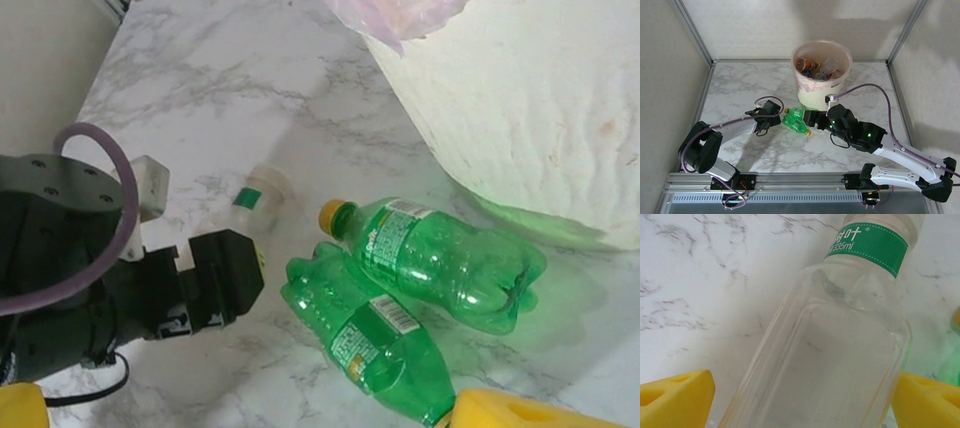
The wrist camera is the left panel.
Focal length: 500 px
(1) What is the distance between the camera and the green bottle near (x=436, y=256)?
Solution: 30.5 centimetres
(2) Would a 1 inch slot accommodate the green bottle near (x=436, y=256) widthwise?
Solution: No
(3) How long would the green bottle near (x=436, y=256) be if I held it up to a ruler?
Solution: 15.8 centimetres
